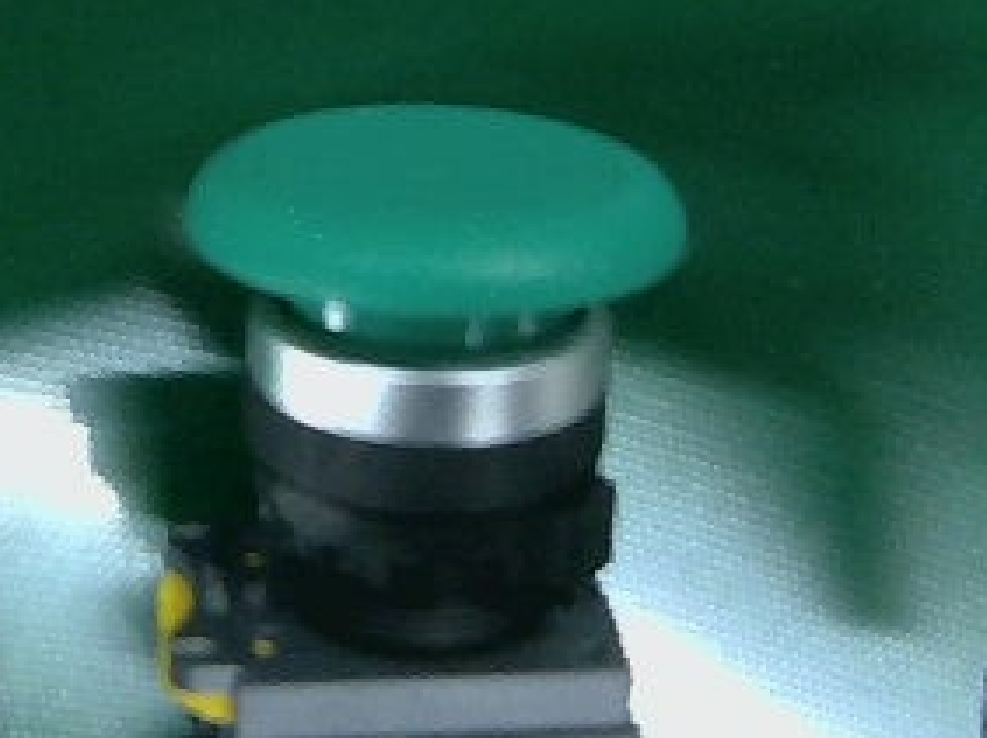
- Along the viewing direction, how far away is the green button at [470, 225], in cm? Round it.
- 13 cm
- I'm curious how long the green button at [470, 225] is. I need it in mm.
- 42 mm
